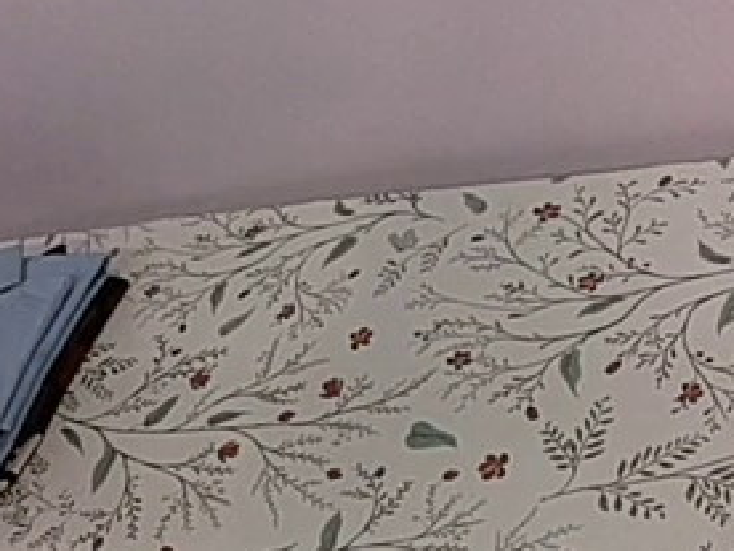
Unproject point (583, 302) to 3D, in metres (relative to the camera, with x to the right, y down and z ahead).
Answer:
(0.125, 0.016, 0.516)

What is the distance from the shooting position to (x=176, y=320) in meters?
0.658

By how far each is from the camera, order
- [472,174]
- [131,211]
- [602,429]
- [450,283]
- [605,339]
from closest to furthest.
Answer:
[602,429]
[605,339]
[450,283]
[472,174]
[131,211]

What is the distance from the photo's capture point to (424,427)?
1.628ft

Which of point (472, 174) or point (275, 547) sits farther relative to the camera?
point (472, 174)

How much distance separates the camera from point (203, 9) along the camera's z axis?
2.019ft

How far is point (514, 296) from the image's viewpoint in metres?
0.540

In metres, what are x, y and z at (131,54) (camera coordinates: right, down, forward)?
(-0.180, -0.167, 0.663)

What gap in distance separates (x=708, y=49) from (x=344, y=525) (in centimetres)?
35.3

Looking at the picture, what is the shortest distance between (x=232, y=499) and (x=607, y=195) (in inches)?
11.84

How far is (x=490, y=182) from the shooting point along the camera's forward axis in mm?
649

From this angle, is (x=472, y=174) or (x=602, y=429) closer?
(x=602, y=429)

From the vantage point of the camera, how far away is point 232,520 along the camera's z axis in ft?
1.644

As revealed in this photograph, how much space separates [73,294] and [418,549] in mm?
354

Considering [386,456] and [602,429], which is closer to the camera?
[602,429]

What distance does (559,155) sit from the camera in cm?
61.2

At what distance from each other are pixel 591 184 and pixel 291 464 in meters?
0.264

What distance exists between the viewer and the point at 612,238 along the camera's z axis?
0.541 m

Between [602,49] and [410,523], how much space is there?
0.308 m

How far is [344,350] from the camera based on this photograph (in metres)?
0.566

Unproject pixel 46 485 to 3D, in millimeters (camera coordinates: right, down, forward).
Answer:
(-220, 143, 585)

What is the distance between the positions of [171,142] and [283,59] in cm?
14.4

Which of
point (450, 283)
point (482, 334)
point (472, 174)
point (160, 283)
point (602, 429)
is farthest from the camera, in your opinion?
point (160, 283)
